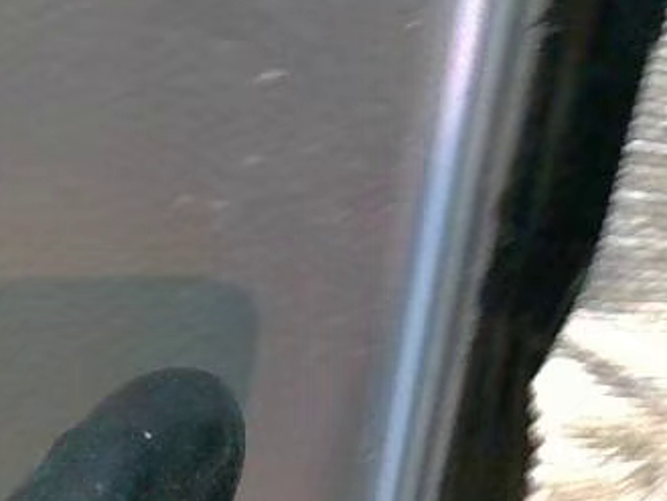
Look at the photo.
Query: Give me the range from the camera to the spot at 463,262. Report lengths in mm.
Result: Approx. 119 mm
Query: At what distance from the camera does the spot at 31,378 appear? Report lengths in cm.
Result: Approx. 14.7 cm
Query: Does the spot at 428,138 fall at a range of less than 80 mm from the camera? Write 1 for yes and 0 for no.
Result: 0
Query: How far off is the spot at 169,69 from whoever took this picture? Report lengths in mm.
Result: Approx. 119 mm
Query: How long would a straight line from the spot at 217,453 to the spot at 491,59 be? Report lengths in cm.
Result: Approx. 5.8 cm
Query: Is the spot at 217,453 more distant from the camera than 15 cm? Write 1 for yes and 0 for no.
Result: 0
